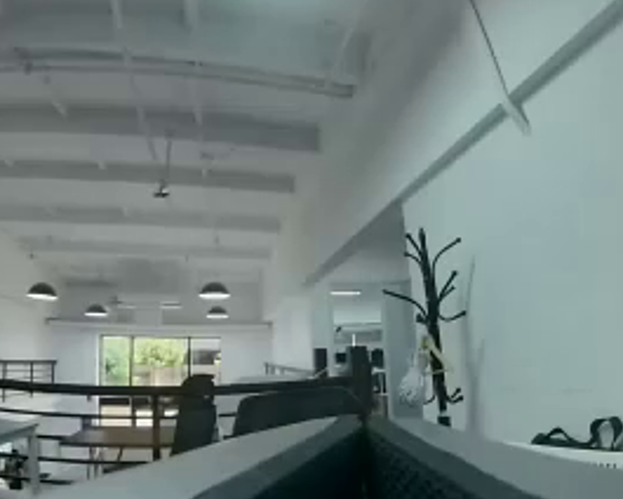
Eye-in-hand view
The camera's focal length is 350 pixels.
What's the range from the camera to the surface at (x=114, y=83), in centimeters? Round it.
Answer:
About 298 centimeters from the camera.
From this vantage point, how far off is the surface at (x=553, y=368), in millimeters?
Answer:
Looks like 1014 millimeters.
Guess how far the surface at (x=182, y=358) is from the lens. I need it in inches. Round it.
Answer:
Depth: 215 inches.
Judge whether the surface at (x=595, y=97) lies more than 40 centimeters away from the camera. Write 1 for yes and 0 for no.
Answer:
1
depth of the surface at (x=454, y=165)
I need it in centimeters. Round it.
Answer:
Depth: 163 centimeters.
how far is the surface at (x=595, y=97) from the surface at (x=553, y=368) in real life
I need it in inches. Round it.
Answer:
It comes to 36 inches.
